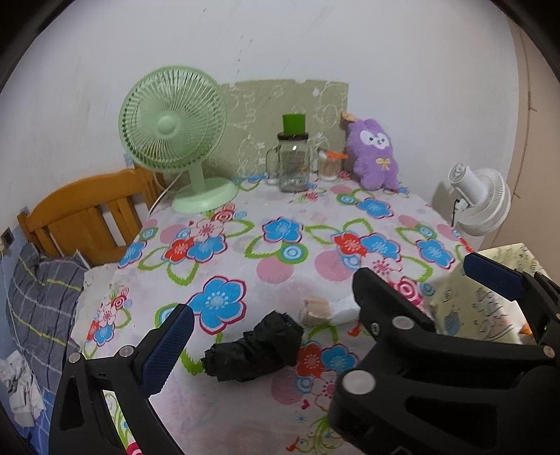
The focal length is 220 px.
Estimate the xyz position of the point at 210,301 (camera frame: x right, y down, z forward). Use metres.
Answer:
(-0.095, 0.076, 0.268)

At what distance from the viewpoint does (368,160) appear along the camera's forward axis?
493 mm

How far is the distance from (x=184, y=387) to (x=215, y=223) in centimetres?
31.0

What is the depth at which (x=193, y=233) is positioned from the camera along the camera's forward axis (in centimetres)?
39.2

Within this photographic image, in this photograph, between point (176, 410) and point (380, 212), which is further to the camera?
point (380, 212)

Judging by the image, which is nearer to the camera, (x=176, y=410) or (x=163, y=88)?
(x=176, y=410)

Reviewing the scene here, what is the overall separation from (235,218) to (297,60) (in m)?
0.458

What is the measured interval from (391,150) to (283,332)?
21.93 inches

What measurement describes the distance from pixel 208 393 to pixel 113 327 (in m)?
0.179

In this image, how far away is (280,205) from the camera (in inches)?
18.19

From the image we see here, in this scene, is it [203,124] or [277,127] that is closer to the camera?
[203,124]

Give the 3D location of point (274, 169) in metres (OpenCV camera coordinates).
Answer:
(-0.023, -0.218, 0.597)

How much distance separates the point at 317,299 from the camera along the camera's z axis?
0.794ft

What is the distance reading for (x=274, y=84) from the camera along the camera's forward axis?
1.498 feet

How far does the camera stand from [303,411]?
15.9 cm

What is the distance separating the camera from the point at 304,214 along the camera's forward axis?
0.429m

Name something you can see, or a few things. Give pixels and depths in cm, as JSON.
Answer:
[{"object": "flowered tablecloth", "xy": [280, 270], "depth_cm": 31.1}]

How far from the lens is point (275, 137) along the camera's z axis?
0.552m
